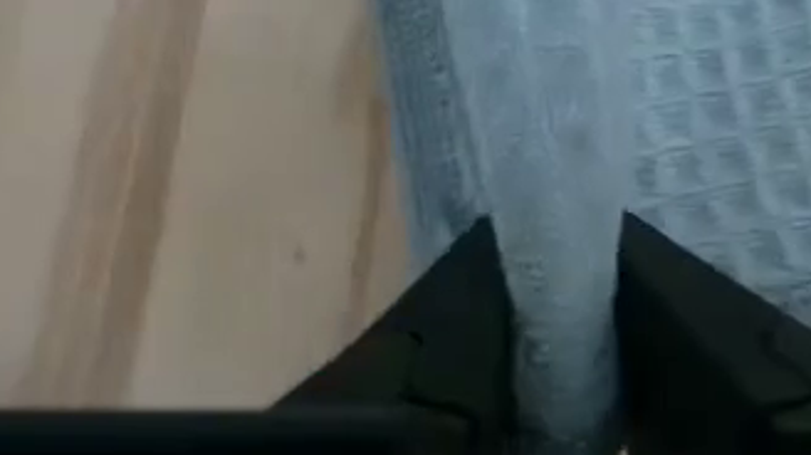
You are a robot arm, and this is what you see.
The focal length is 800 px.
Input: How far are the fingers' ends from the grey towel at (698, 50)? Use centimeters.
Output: 3.9cm
